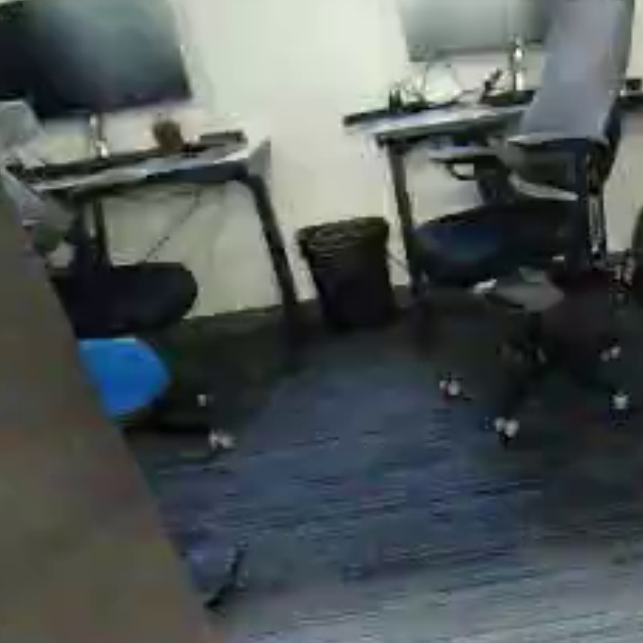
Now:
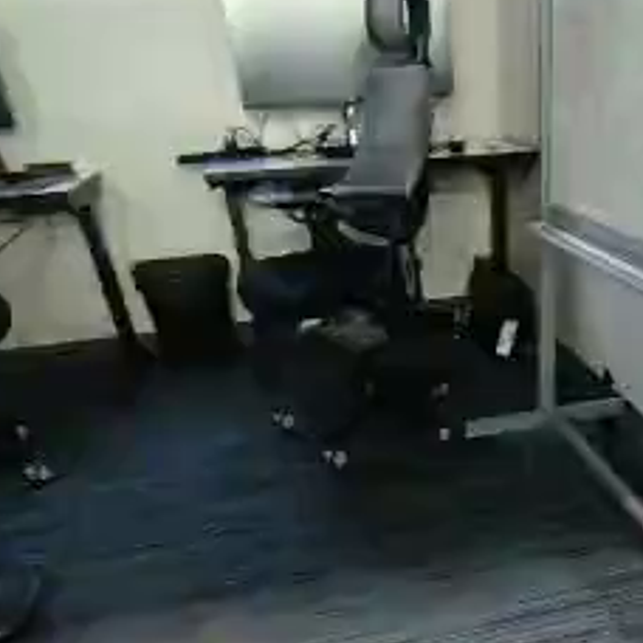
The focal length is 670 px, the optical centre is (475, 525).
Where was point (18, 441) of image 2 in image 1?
[200, 409]
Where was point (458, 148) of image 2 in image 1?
[635, 85]
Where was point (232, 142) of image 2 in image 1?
[396, 97]
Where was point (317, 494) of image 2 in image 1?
[491, 466]
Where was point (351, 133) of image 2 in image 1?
[518, 78]
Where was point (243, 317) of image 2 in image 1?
[402, 280]
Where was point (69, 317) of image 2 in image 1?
[239, 286]
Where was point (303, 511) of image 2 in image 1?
[478, 484]
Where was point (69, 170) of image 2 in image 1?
[240, 138]
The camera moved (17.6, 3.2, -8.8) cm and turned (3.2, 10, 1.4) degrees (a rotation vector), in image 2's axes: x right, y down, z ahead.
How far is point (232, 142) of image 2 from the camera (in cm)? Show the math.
In image 1: (396, 97)
Lens distortion: small
Corrected for the turn = (396, 97) rotated by (-3.2, -10, -1.4) degrees = (268, 137)
Disparity in x = 268 − 232 = 36 px
Pixels from centre = 268 − 475 = -207 px
Depth = (focal length × move right − pixels from centre × move ahead) / disparity = (670 × 17.6 − (-207) × (-8.8)) / 36 = (11792 − 1821.6) / 36 = 9970.4 / 36 = 277.0 cm
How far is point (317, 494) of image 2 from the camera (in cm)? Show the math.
In image 1: (491, 466)
Lens distortion: small
Corrected for the turn = (491, 466) rotated by (-3.2, -10, -1.4) degrees = (372, 504)
Disparity in x = 372 − 317 = 55 px
Pixels from centre = 372 − 475 = -103 px
Depth = (focal length × move right − pixels from centre × move ahead) / disparity = (670 × 17.6 − (-103) × (-8.8)) / 55 = (11792 − 906.4) / 55 = 10885.6 / 55 = 197.9 cm
